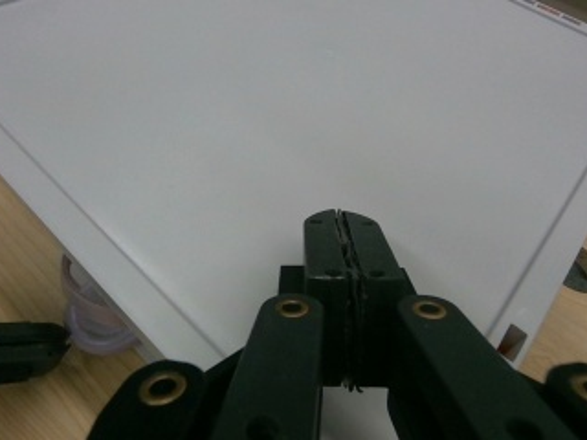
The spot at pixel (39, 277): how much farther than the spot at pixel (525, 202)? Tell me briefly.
It's 149 mm deeper.
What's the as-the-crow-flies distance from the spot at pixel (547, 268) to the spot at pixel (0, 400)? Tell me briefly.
Close to 289 mm.
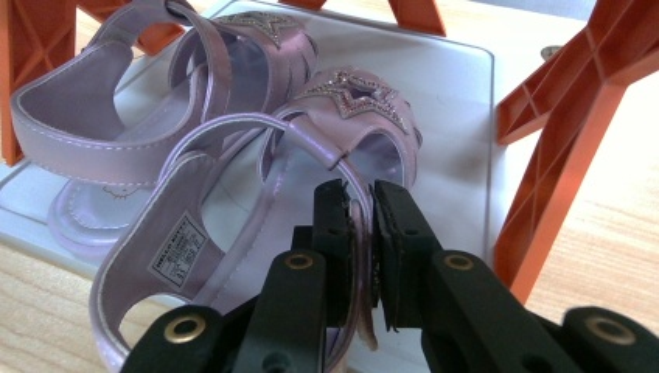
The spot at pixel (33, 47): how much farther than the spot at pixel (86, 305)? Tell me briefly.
It's 22 mm deeper.
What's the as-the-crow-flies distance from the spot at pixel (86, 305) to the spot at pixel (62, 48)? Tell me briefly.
Close to 129 mm.
